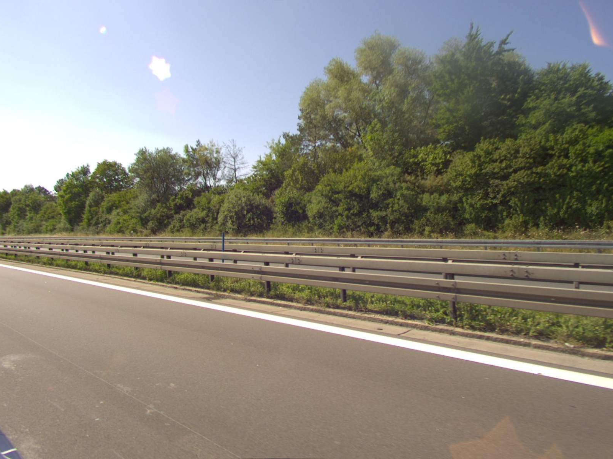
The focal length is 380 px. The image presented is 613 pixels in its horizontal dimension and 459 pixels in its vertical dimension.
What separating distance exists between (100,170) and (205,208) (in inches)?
1364

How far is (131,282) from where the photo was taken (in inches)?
449

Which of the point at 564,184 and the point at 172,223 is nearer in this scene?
the point at 564,184

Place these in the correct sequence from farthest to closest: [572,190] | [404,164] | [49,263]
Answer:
[404,164] → [572,190] → [49,263]

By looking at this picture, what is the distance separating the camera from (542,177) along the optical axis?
2142 centimetres

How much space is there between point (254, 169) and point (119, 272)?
2905 centimetres

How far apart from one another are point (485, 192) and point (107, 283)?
822 inches

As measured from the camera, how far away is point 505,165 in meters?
22.6

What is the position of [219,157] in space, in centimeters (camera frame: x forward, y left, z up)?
(4618, 1070, 856)

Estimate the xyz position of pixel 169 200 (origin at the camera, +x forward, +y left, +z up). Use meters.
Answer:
(43.77, 16.01, 3.31)

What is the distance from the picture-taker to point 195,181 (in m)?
47.4

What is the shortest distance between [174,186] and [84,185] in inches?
1052

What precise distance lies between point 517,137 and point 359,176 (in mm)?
9925

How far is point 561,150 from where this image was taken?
21406mm

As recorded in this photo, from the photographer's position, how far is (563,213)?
68.2 feet

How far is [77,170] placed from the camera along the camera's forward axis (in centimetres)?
6506

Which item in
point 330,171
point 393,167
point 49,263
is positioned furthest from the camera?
point 330,171

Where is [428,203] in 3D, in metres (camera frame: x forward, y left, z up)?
(24.94, -7.74, 1.60)

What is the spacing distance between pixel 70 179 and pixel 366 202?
5892 centimetres

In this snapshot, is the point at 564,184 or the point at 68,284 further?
the point at 564,184

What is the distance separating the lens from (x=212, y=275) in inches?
360

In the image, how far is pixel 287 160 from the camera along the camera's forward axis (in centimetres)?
3964
